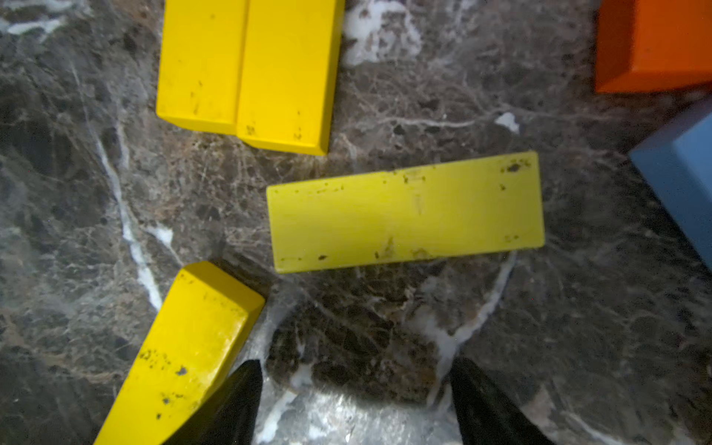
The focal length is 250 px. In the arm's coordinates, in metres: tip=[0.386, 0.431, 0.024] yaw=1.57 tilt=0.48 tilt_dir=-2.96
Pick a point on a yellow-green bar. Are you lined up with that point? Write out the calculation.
Yellow-green bar: pixel (404, 211)
Where the gripper would land: (354, 364)
Error right in the picture ≈ 0.017 m
Error up in the picture ≈ 0.056 m
Picture right, in the arm's axes = (cos(yaw), sin(yaw)) = (cos(1.57), sin(1.57)) = (0.001, 1.000)
Picture up, in the arm's axes = (-sin(yaw), cos(yaw)) = (-1.000, 0.001)
Move = error right × picture right + error up × picture up = 0.017 × (0.001, 1.000) + 0.056 × (-1.000, 0.001) = (-0.056, 0.017) m
New position = tip + move = (0.386, 0.431) + (-0.056, 0.017) = (0.330, 0.448) m
Distance to move = √((-0.056)² + 0.017²) = 0.059 m
Lined up (within 0.02 m)? 0.059 ≥ 0.02, so no
